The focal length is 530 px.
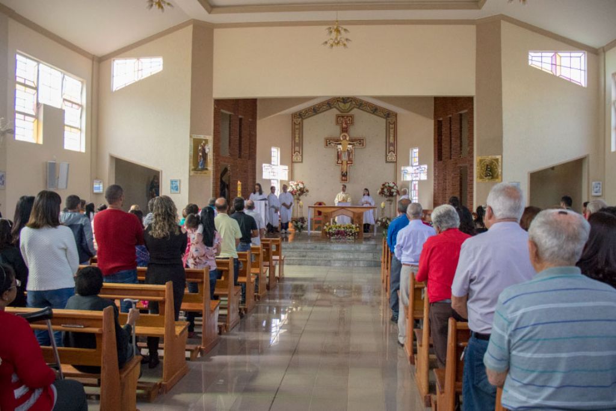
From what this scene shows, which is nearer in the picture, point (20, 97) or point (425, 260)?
point (425, 260)

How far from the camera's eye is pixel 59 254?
13.6 ft

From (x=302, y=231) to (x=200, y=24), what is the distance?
806 cm

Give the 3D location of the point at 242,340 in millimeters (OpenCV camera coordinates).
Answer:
(-760, 1569, 6199)

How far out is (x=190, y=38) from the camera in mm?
14273

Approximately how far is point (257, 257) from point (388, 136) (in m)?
12.6

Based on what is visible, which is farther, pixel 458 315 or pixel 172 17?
pixel 172 17

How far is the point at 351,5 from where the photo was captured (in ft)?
44.1

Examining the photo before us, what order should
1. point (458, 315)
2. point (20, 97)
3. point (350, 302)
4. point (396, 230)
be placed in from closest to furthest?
1. point (458, 315)
2. point (396, 230)
3. point (350, 302)
4. point (20, 97)

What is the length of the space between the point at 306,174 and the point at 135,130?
785 centimetres

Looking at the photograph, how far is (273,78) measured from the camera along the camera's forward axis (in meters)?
14.5

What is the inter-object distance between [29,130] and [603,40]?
13894mm

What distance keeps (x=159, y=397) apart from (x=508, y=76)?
12284 millimetres

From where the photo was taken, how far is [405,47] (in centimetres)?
1421

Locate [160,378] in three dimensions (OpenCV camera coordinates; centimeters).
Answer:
(-131, 154, 475)

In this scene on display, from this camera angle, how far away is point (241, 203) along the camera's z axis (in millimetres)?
8062

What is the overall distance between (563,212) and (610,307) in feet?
1.27

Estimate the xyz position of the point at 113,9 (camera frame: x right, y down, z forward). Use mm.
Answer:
(-4574, -4610, 12555)

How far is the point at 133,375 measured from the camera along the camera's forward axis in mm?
3736

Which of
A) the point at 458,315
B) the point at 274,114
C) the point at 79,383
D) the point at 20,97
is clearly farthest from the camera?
the point at 274,114

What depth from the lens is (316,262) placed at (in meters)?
13.6

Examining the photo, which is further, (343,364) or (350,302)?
(350,302)

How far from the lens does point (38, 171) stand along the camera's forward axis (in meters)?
12.3
